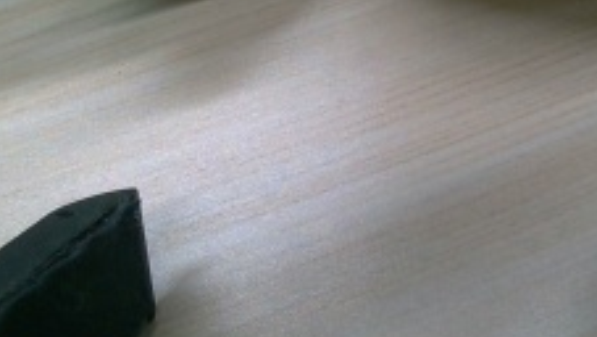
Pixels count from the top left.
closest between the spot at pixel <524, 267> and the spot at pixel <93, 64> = spot at pixel <524, 267>
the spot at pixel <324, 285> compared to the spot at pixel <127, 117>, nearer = spot at pixel <324, 285>
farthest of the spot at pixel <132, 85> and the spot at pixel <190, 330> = spot at pixel <132, 85>
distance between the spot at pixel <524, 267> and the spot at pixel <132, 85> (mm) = 86
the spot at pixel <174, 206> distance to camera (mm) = 110
